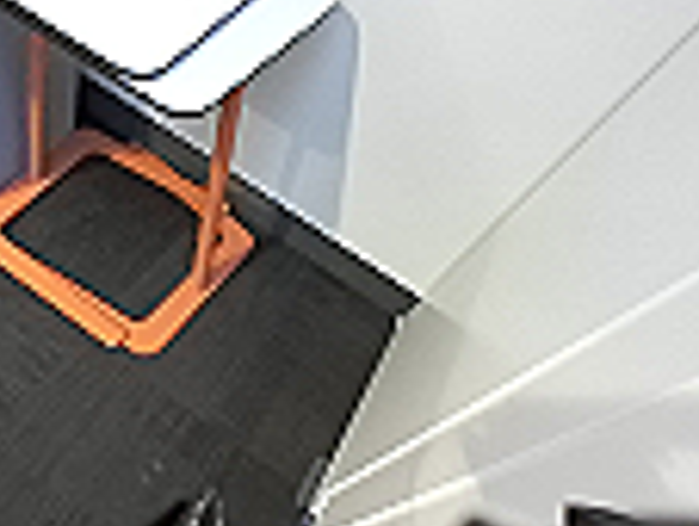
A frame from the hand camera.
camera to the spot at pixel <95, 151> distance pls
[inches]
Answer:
52.2 inches
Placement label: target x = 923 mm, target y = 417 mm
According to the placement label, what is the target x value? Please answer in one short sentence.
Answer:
The target x value is 923 mm.
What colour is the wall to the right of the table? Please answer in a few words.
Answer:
White or off-white
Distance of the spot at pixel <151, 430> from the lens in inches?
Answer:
39.5 inches
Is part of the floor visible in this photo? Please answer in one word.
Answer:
Yes
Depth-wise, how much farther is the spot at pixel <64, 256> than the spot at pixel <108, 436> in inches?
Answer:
6.7 inches
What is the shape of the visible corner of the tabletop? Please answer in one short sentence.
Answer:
The visible corner of the tabletop is rounded.
